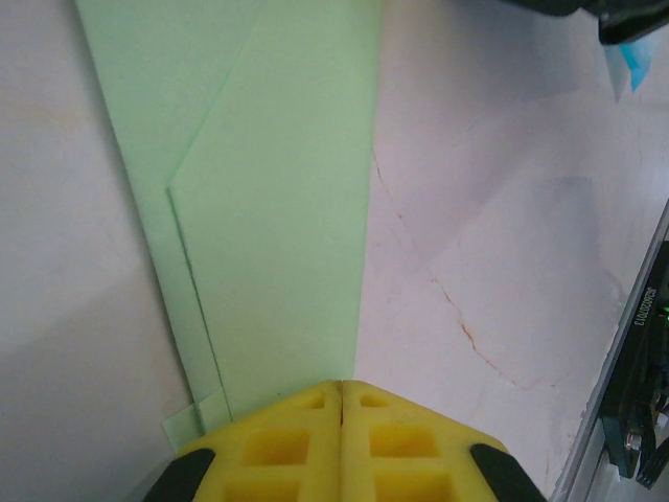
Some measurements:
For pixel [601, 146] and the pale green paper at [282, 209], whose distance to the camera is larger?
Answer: pixel [601, 146]
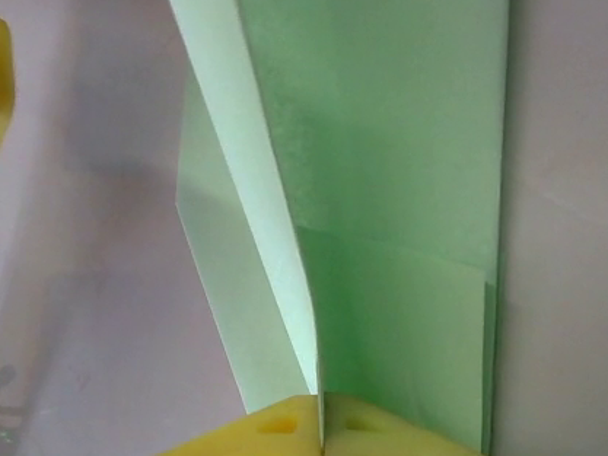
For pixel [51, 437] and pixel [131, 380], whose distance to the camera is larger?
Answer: pixel [51, 437]
